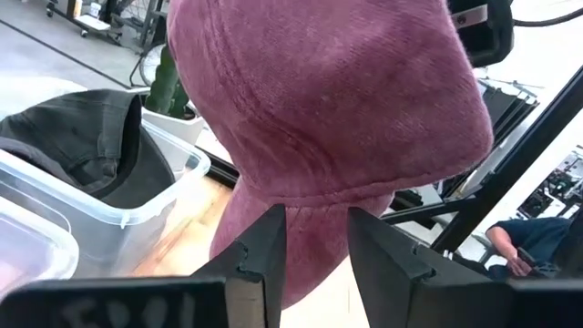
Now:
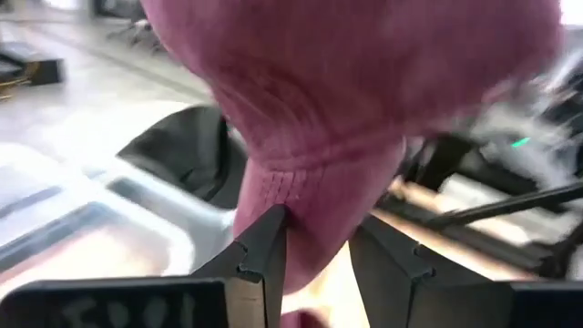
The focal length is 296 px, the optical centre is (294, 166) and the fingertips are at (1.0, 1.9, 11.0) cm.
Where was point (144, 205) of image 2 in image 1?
[10, 198]
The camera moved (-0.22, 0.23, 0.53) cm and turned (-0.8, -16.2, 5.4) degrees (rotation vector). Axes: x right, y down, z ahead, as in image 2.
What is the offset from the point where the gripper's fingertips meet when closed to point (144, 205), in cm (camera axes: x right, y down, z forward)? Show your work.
In image 1: (10, 198)
Lens distortion: small
Corrected for the turn = (10, 198) rotated by (0.8, 16.2, -5.4) degrees = (142, 206)
Disparity in x = 142 - 144 = -2 px, too small to triangulate
Estimated depth ≈ 31.1 cm
Right of the camera = (x - centre x) × depth / focal length = (144 - 294) × 31.1 / 296 = -15.8 cm
Down from the camera = (y - centre y) × depth / focal length = (205 - 166) × 31.1 / 296 = 4.1 cm
Offset = (right, down, depth) - fingertips = (-15.8, 4.1, 31.1) - (1.0, 1.9, 11.0) = (-16.8, 2.2, 20.1) cm
Would the fingertips close on that exact spot? no
